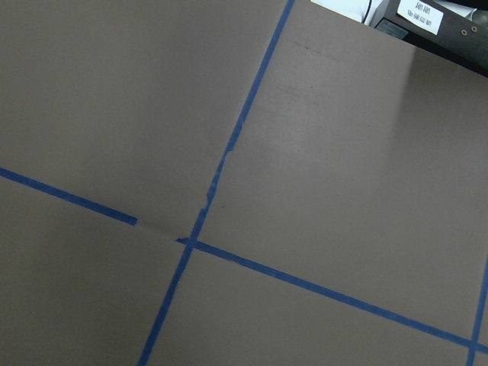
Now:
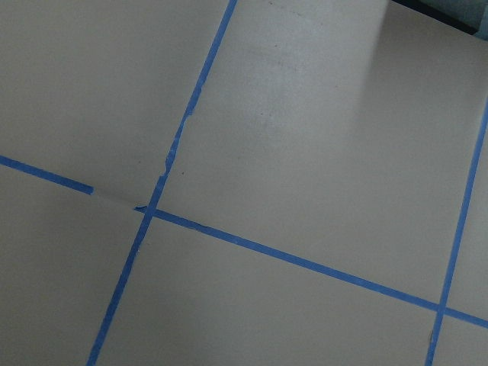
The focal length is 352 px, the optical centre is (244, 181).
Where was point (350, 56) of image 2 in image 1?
[381, 97]
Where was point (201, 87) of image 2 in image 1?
[242, 124]
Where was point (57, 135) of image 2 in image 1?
[105, 167]
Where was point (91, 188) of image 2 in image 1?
[136, 219]
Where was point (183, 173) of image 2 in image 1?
[223, 206]
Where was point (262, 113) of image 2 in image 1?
[299, 150]
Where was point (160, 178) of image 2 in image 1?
[201, 210]
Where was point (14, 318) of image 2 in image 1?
[57, 347]
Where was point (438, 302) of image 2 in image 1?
[469, 338]
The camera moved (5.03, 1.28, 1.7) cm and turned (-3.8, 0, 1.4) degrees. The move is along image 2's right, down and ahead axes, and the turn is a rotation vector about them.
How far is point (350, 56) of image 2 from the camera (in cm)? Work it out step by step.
In image 1: (381, 97)
Lens distortion: small
Corrected for the turn = (381, 97) rotated by (3.8, 0, -1.4) degrees = (381, 68)
Parallax in x = 381 − 350 = 31 px
Pixels from centre = 381 − 244 = 137 px
Depth = (focal length × move right − pixels from centre × move ahead) / parallax = (352 × 5.03 − 137 × 1.7) / 31 = (1770.56 − 232.9) / 31 = 1537.66 / 31 = 49.6 cm
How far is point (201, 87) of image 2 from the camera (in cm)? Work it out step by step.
In image 1: (242, 124)
Lens distortion: small
Corrected for the turn = (242, 124) rotated by (3.8, 0, -1.4) degrees = (240, 100)
Parallax in x = 240 − 201 = 39 px
Pixels from centre = 240 − 244 = -4 px
Depth = (focal length × move right − pixels from centre × move ahead) / parallax = (352 × 5.03 − (-4) × 1.7) / 39 = (1770.56 − (-6.8)) / 39 = 1777.36 / 39 = 45.6 cm
